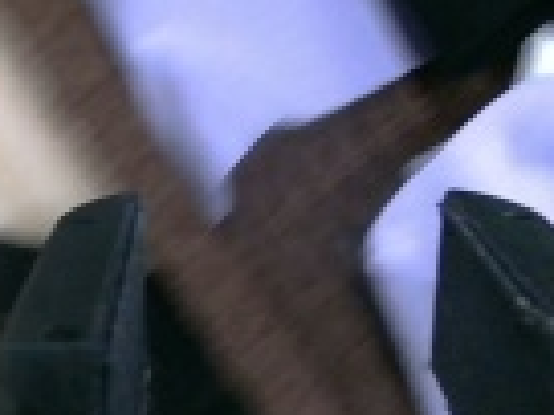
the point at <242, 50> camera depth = 25 centimeters
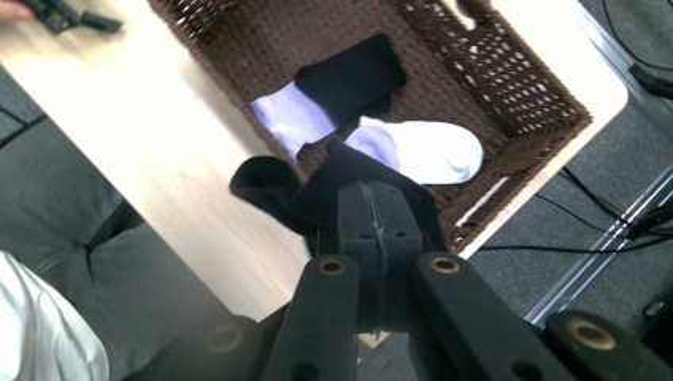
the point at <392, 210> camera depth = 10 centimeters
